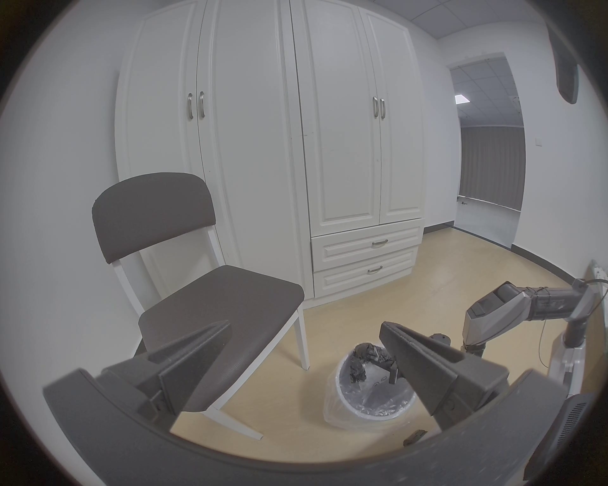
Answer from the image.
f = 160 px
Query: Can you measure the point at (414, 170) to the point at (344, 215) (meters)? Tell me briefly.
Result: Roughly 0.534 m in a straight line.
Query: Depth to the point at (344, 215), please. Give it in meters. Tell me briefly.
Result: 0.768 m, roughly.
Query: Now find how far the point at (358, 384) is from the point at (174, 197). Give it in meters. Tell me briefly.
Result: roughly 0.799 m
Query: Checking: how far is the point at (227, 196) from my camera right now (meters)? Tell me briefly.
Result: Approximately 0.593 m.
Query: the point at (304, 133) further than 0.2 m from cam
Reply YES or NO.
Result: YES
